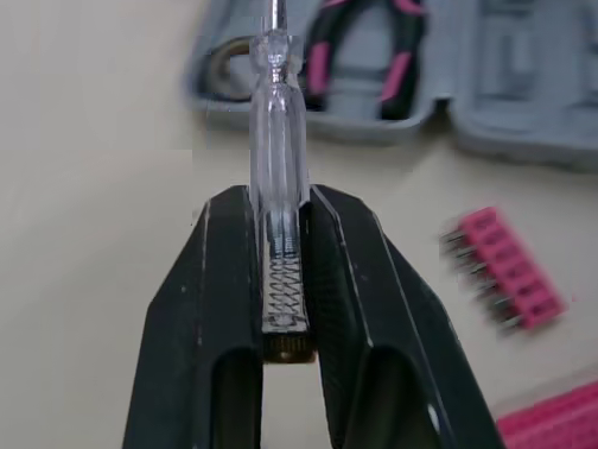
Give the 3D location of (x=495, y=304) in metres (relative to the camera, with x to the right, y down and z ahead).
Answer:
(0.077, 0.031, 0.188)

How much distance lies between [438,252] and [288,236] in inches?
5.17

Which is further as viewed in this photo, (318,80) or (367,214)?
(318,80)

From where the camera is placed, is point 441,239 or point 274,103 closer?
point 274,103

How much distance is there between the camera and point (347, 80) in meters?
0.238

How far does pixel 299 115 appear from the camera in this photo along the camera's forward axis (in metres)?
0.104

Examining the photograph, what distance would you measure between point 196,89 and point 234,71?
0.024m

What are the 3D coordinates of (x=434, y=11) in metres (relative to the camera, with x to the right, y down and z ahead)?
(0.072, -0.113, 0.245)

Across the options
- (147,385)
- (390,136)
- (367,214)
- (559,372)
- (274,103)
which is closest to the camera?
(147,385)

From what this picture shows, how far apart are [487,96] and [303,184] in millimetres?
159

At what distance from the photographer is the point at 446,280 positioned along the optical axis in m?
0.194

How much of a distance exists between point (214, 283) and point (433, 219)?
158 mm

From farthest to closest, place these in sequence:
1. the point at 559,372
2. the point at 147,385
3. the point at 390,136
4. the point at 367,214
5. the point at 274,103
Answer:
1. the point at 390,136
2. the point at 559,372
3. the point at 274,103
4. the point at 367,214
5. the point at 147,385

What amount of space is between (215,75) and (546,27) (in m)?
0.174

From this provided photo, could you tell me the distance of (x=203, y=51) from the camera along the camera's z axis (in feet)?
0.897

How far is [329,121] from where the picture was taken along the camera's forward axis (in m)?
0.220

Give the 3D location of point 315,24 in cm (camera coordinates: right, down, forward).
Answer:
(0.9, -11.4, 26.0)

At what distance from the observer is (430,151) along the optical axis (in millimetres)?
218

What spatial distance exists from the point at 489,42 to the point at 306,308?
20.5cm

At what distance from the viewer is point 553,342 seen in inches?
7.04

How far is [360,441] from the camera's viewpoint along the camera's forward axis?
0.067 m

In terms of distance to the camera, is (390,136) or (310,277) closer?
(310,277)

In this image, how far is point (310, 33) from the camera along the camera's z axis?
0.257 meters
